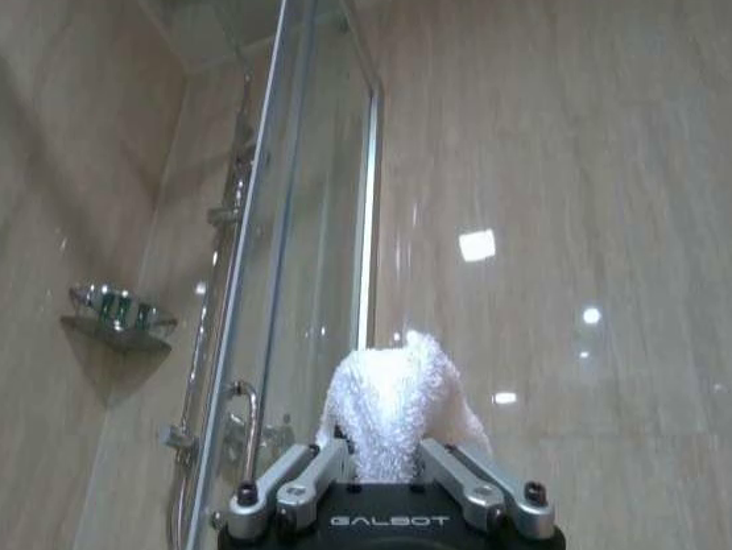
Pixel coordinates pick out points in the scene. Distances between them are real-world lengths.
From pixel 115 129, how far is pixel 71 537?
967 millimetres

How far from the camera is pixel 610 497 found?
0.801 m

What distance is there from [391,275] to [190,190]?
33.04 inches

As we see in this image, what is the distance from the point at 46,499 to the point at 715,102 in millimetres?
1839

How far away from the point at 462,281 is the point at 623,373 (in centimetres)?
37.0

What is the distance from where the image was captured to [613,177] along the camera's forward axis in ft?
3.373

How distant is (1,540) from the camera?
1010 mm

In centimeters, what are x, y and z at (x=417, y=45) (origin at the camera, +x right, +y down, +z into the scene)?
(16.3, -56.0, 140.7)

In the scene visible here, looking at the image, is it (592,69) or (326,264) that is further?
(592,69)

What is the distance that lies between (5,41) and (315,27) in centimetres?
85.5

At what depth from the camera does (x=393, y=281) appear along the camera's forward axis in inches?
44.35

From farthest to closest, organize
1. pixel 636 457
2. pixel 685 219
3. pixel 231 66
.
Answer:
pixel 231 66 > pixel 685 219 > pixel 636 457

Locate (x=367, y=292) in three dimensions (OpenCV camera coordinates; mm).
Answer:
(0, 31, 1091)

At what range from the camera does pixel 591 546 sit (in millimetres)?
782

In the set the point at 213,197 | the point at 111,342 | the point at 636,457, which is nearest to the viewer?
the point at 636,457

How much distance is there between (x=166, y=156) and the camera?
1.636 m

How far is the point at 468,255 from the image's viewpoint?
1.083 m

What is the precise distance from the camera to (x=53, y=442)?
1.145 metres

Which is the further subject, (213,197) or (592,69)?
(213,197)

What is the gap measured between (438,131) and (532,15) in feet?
1.266

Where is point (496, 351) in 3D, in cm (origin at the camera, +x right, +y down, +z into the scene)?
(29.4, 12.9, 97.4)

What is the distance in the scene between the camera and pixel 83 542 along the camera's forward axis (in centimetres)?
115.2

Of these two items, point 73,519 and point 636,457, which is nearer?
point 636,457
